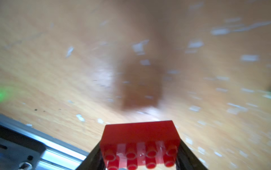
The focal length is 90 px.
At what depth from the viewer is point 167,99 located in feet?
0.396

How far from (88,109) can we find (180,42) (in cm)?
13.0

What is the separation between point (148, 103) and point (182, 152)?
6.0 centimetres

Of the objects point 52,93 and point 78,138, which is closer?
point 52,93

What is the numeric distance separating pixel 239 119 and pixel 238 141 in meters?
0.048

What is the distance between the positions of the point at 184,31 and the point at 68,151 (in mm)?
220

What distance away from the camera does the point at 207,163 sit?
180 millimetres

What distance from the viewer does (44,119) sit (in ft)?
0.413

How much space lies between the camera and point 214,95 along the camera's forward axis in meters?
0.121

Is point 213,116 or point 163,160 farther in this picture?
point 213,116

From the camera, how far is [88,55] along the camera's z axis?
9.7 cm

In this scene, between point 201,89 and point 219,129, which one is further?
point 219,129

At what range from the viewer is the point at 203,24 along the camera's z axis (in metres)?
0.091

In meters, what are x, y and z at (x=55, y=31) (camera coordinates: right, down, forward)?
(-0.077, -0.048, 0.088)

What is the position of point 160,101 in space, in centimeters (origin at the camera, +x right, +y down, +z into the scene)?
(2.8, 1.8, 12.2)

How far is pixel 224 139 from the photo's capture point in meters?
0.156

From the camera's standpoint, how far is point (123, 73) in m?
0.105
